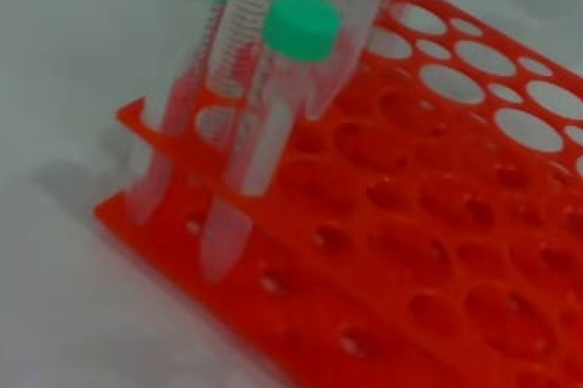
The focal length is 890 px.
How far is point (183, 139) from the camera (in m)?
0.292
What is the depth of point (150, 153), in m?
0.296
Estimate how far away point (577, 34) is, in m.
0.575
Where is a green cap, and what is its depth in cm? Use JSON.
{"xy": [302, 25], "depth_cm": 24.6}
